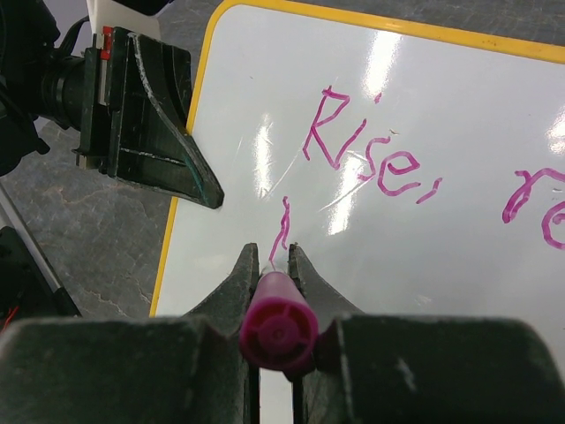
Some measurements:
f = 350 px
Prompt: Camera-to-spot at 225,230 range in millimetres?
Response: roughly 236mm

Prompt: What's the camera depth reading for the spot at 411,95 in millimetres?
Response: roughly 164mm

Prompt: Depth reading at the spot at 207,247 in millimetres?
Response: roughly 248mm

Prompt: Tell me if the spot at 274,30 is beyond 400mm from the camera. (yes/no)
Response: no

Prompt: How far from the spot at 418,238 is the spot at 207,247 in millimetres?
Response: roughly 144mm

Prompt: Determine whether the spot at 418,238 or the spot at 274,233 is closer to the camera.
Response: the spot at 418,238

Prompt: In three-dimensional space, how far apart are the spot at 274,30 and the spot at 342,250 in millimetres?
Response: roughly 130mm

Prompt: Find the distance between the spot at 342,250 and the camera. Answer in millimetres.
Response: roughly 193mm

